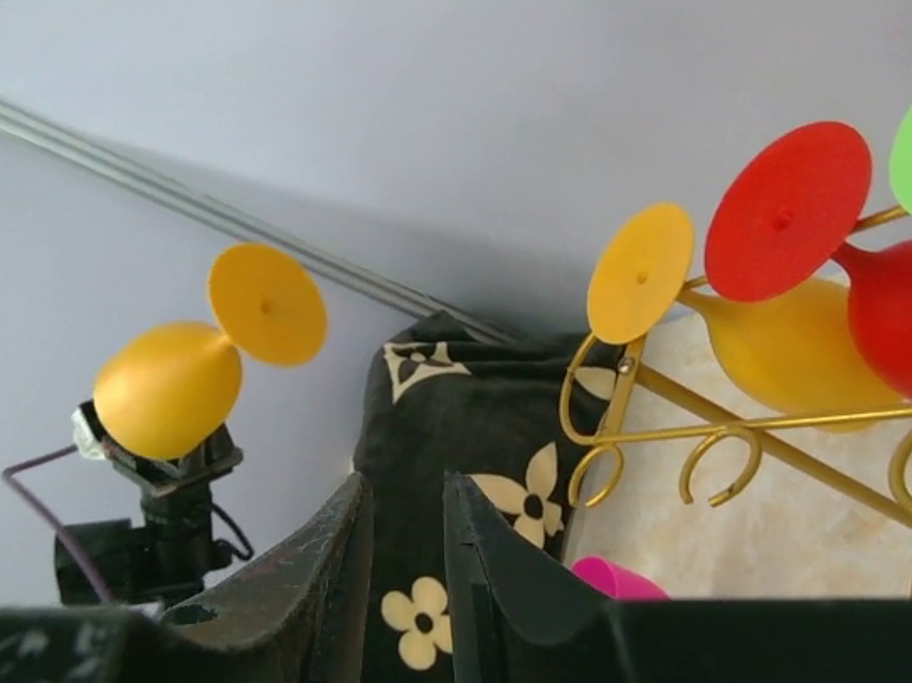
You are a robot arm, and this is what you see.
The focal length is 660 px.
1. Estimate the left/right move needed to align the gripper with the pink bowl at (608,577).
Maybe 152 mm to the right.
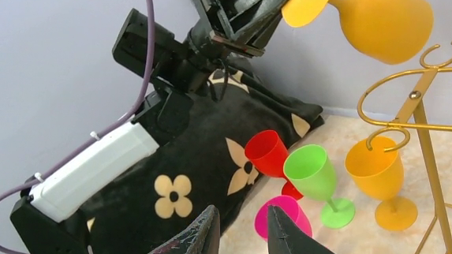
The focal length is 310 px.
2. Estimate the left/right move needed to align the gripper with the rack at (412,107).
Maybe 145 mm to the right.
